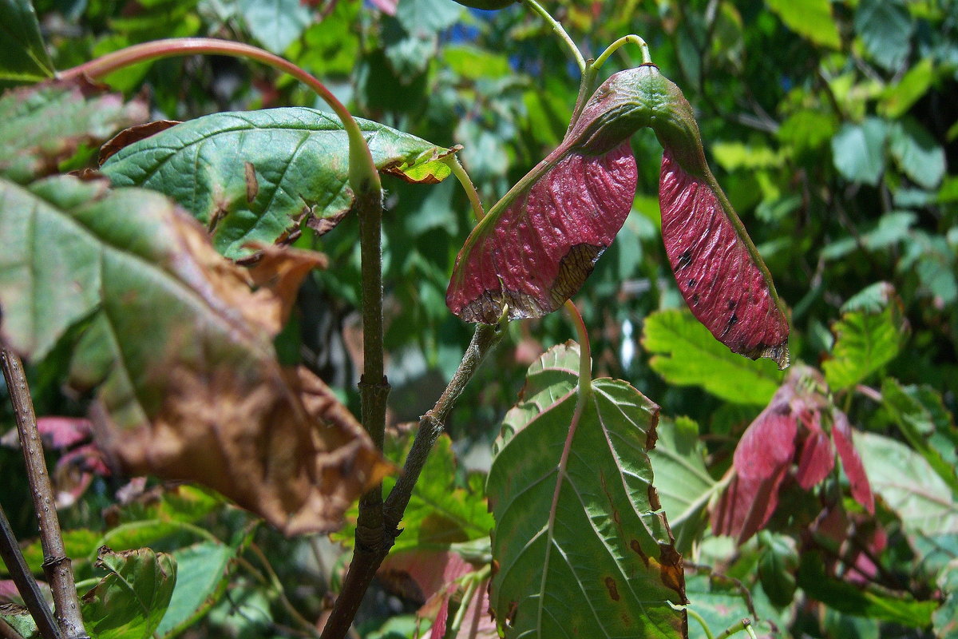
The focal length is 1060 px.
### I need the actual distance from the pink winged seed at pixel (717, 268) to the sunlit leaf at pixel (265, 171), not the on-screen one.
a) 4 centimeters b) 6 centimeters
a

